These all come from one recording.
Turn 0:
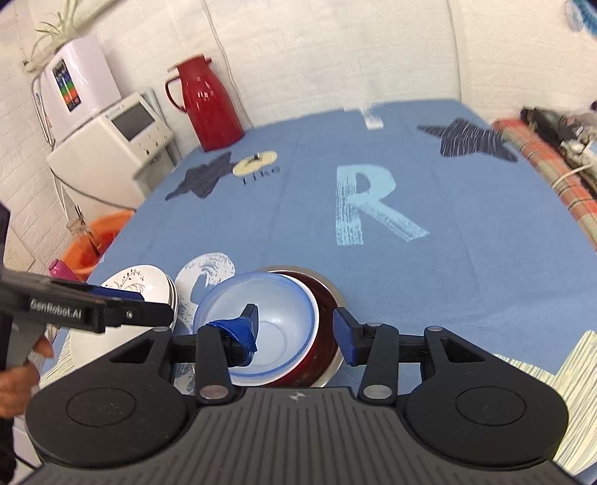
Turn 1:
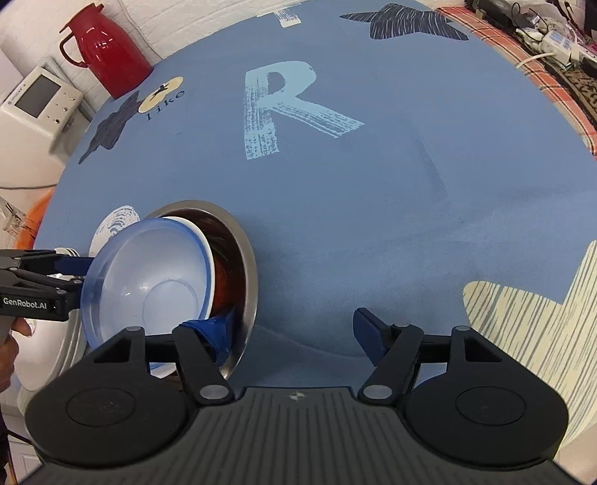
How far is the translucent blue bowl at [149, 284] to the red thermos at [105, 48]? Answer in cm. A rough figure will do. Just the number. 70
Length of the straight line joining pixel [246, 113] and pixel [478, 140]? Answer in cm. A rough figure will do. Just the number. 25
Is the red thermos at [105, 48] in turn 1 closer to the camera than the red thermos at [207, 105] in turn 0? yes
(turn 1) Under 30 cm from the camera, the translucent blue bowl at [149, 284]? yes
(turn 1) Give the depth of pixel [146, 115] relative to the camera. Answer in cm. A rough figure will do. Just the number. 41
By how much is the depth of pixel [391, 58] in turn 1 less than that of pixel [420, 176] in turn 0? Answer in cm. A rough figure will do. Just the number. 13
